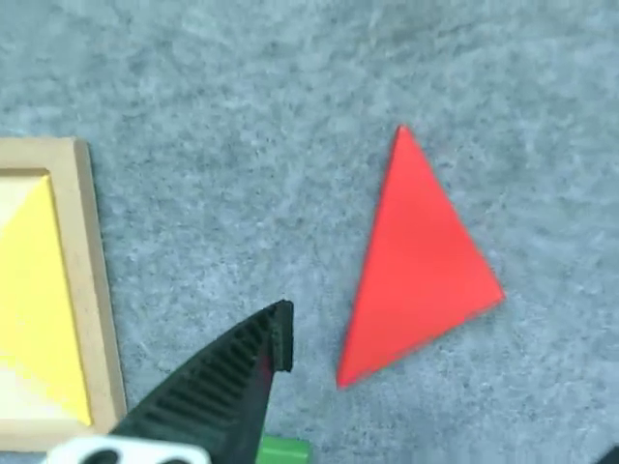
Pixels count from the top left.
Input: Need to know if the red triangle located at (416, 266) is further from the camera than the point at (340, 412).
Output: No
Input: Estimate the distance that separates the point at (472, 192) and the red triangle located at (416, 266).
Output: ~3.1 centimetres
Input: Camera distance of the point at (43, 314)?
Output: ~15.4 centimetres
